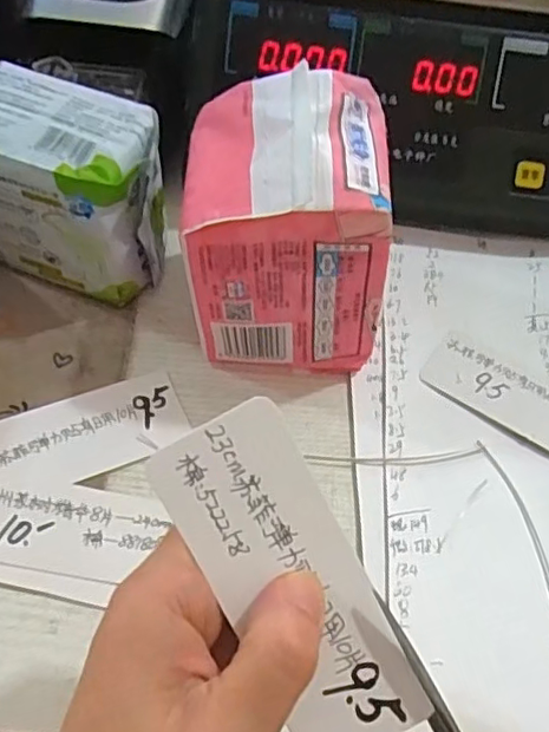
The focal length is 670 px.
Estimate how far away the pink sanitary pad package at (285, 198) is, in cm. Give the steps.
Edges: (303, 61), (301, 368)
True span: about 15.1 cm
Apparent span = sqrt((303 - 301)^2 + (368 - 61)^2) = 307 px
Depth = focal length * true span / apparent span = 670 * 15.1 / 307 = 33.0 cm
